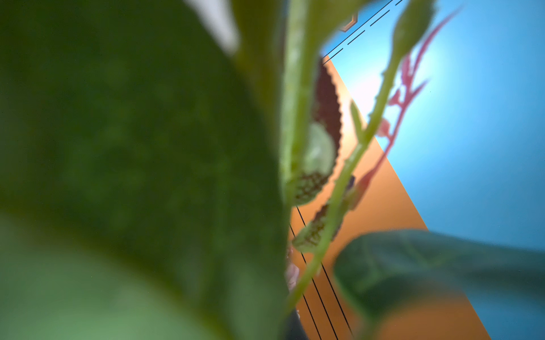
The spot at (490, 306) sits 28.2 centimetres from the camera.
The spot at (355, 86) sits 37.3 centimetres from the camera.
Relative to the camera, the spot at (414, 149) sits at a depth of 32.7 centimetres.
